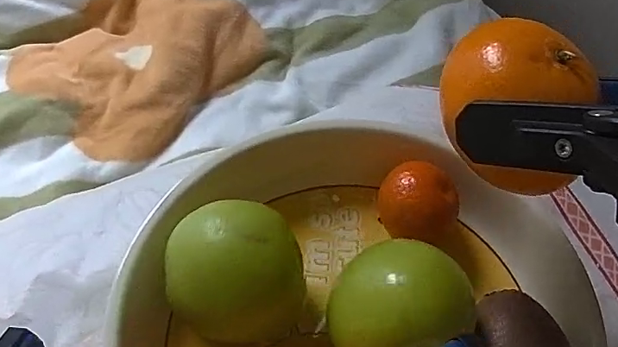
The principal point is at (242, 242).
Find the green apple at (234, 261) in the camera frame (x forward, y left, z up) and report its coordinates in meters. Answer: (0.175, 0.003, -0.023)
